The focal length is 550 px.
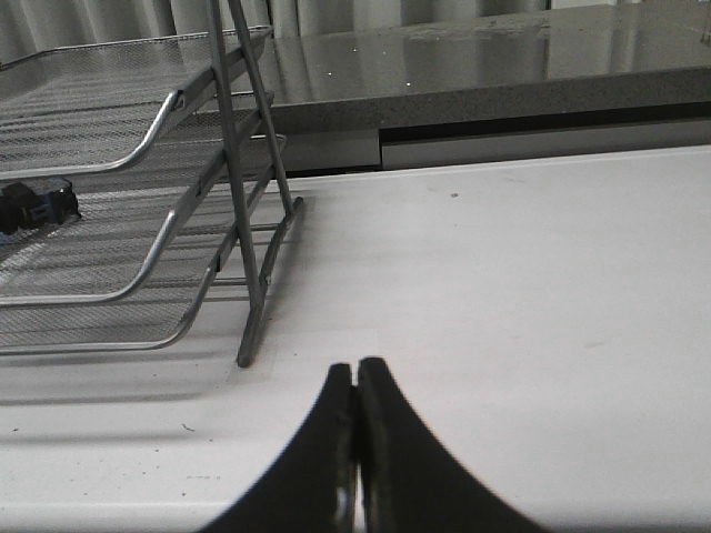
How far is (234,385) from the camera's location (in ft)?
1.250

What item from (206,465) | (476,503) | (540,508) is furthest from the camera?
(206,465)

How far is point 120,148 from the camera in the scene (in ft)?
1.106

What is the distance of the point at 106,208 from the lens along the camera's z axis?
2.051 feet

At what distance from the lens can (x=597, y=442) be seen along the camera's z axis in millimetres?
310

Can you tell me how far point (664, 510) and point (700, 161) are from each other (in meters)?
0.475

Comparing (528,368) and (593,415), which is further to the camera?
(528,368)

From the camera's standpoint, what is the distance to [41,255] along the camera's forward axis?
0.557 meters

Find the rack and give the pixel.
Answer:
(168, 212)

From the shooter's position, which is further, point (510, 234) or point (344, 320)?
point (510, 234)

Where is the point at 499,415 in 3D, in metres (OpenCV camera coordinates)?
(0.089, 0.098, 0.333)

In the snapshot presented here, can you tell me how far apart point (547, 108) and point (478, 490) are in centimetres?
64.9

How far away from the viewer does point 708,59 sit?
0.649m

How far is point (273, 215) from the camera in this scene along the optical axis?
596 millimetres

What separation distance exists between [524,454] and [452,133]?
0.465 metres

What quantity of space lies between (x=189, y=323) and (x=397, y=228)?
26.0 cm

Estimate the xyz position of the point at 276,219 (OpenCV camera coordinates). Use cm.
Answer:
(-8.2, -3.7, 59.0)

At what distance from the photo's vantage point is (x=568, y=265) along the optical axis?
1.528 feet
